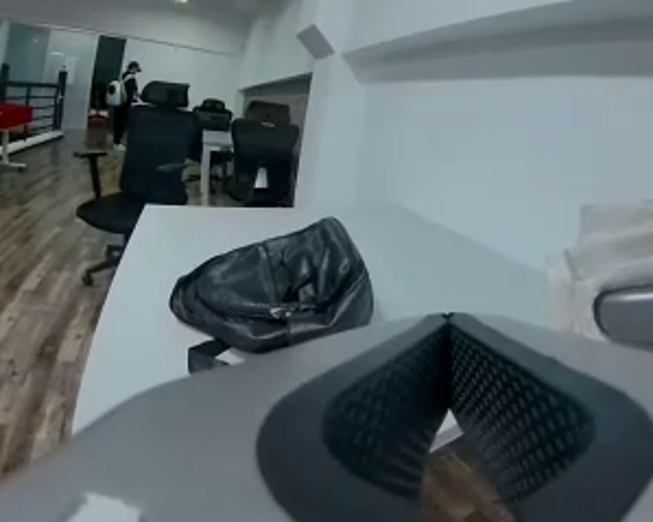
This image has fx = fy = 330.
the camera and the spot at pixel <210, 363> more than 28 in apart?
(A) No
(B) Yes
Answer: (A) No
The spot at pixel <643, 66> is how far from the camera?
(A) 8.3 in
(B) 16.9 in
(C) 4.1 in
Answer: (B) 16.9 in
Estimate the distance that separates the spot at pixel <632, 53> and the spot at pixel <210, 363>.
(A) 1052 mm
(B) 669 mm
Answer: (A) 1052 mm
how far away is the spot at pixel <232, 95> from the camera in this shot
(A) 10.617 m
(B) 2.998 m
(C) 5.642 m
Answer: (C) 5.642 m
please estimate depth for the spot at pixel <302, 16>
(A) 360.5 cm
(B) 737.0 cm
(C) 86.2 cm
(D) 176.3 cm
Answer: (D) 176.3 cm
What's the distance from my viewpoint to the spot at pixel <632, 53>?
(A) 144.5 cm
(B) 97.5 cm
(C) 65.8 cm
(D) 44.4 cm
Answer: (D) 44.4 cm
